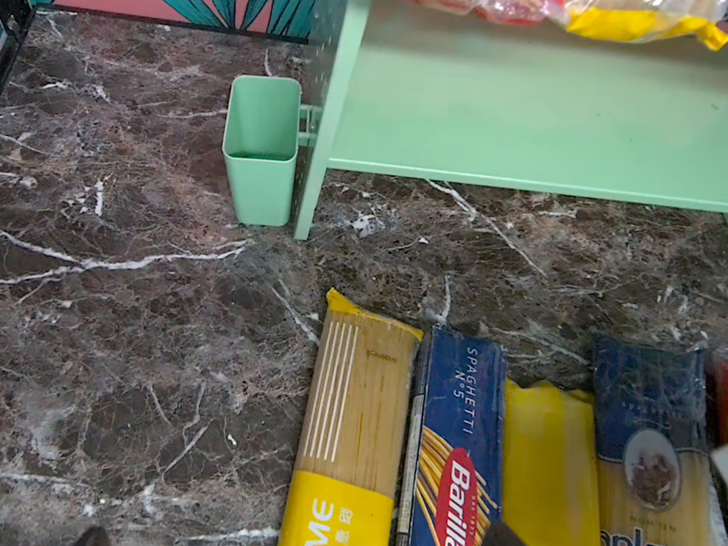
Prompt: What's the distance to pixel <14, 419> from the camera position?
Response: Approximately 358mm.

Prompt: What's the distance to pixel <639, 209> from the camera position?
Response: Approximately 613mm.

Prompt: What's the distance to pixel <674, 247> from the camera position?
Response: Approximately 598mm.

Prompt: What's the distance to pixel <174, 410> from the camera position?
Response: Approximately 392mm.

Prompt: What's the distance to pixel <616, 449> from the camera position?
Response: Approximately 423mm.

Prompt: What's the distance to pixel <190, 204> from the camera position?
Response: Approximately 480mm.

